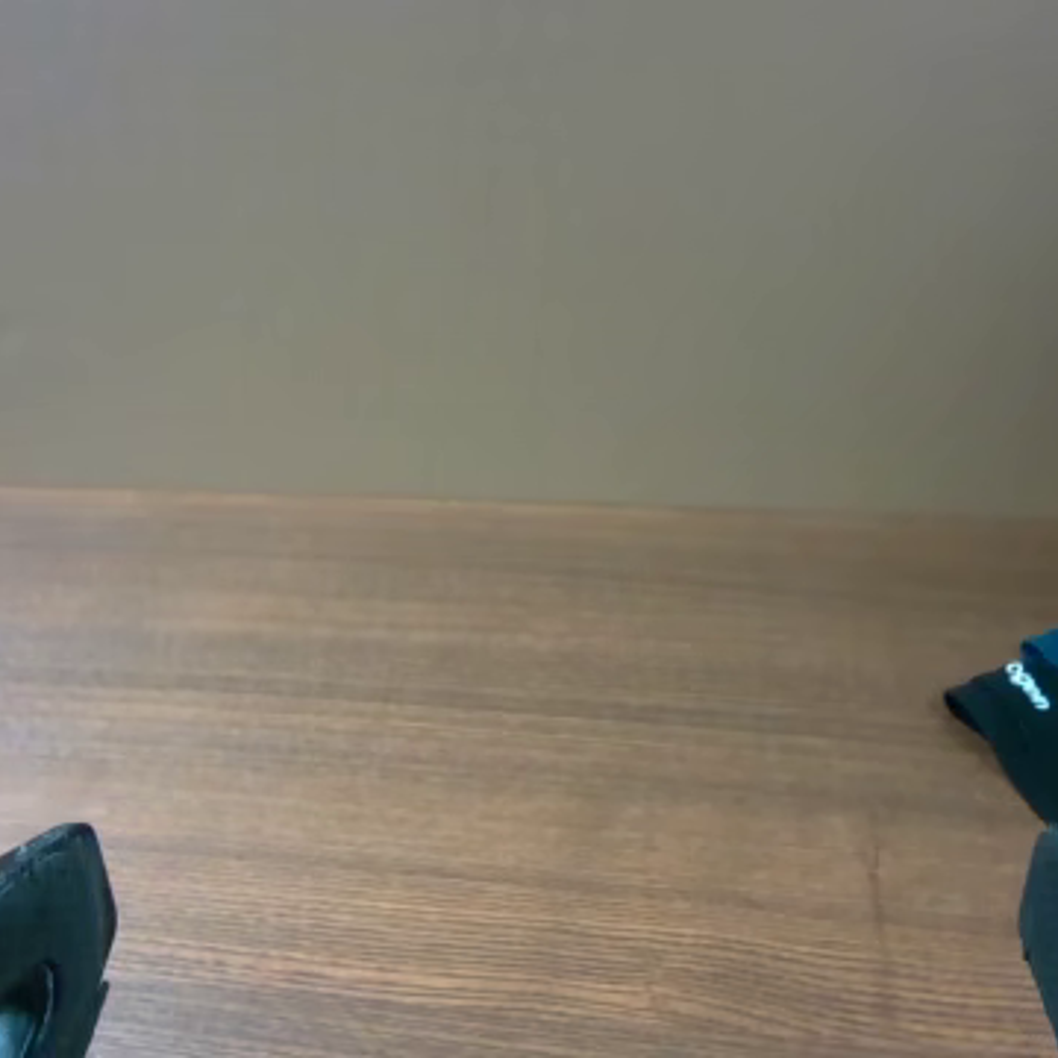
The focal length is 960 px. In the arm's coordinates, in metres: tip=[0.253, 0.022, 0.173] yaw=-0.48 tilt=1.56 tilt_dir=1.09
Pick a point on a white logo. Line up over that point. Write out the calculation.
White logo: at (1018, 671)
Spot straight below the gripper: below the image
Gap right in the image: about 0.190 m
Gap up in the image: about 0.288 m
Image right, in the arm's axes = (cos(yaw), sin(yaw)) = (cos(-0.48), sin(-0.48)) = (0.887, -0.462)
Image up, in the arm's axes = (-sin(yaw), cos(yaw)) = (0.462, 0.887)
Move = gap right * image right + gap up * image up = 0.190 * (0.887, -0.462) + 0.288 * (0.462, 0.887) = (0.302, 0.168) m
Goal = tip + move = (0.253, 0.022) + (0.302, 0.168) = (0.555, 0.190) m
Length of the move = sqrt(0.302^2 + 0.168^2) = 0.346 m
Already lined up (within 0.02 m)? 0.346 >= 0.02, so no
